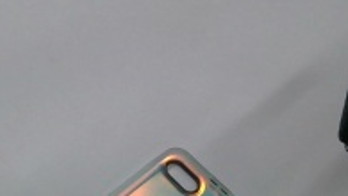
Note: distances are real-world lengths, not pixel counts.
[INFO] d(the point at (x=40, y=148), the point at (x=197, y=171)): 11.7 cm.
[INFO] d(the point at (x=286, y=73), the point at (x=336, y=68)): 6.1 cm.
[INFO] d(the point at (x=84, y=125), the point at (x=182, y=95)): 9.2 cm.
